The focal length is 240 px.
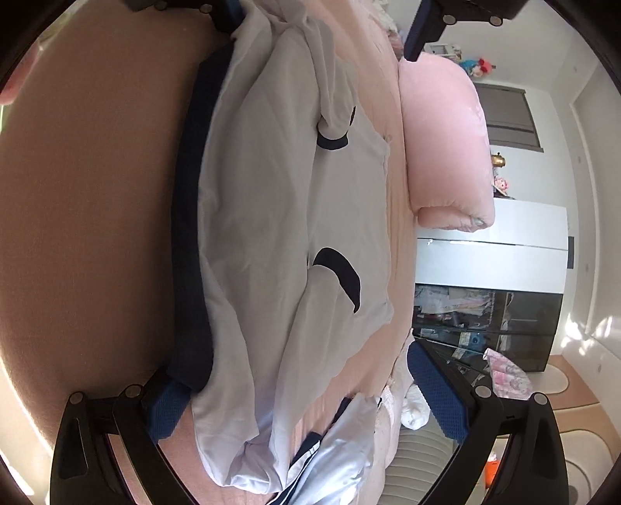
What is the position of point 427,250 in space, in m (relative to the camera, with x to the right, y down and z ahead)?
(0.973, -0.161, 1.818)

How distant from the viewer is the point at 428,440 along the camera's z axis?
755 millimetres

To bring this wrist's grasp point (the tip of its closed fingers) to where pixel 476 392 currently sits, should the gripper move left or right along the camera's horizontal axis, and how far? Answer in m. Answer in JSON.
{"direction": "right", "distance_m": 0.051}

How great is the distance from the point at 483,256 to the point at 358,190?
1.894 metres

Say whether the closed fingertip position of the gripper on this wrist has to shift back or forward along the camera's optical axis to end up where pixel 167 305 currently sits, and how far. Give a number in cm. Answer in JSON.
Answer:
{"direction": "back", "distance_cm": 5.1}

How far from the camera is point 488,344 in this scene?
1674 mm

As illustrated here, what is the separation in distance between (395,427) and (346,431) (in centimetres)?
54.6

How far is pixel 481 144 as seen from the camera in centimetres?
64.2

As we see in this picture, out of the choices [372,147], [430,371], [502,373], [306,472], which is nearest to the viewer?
[430,371]

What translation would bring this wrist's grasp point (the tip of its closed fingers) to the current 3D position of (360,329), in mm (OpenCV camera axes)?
(60, 38, 159)

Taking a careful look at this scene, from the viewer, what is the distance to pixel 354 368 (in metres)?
0.304

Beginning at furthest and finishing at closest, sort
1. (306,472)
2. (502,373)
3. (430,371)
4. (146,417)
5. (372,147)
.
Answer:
(502,373)
(372,147)
(306,472)
(430,371)
(146,417)

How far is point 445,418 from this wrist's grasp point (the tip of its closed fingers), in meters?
0.084

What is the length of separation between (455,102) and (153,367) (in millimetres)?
1048

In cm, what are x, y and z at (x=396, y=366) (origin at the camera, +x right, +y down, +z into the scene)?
(31.2, 34.9, 77.9)

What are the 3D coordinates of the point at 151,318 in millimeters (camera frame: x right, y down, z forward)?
(-58, 18, 72)

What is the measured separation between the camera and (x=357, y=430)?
25.2 cm

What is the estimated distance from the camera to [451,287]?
5.921ft

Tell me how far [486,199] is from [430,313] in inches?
57.86

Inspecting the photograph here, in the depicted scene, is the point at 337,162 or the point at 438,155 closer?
the point at 337,162

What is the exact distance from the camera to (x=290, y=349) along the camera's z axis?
11.9 cm

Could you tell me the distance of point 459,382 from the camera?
0.199 feet

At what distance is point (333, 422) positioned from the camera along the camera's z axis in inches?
10.02

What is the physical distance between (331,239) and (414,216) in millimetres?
891

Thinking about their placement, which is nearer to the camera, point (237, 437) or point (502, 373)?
point (237, 437)

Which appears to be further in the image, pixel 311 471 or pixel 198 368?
pixel 311 471

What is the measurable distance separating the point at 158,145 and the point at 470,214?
0.970m
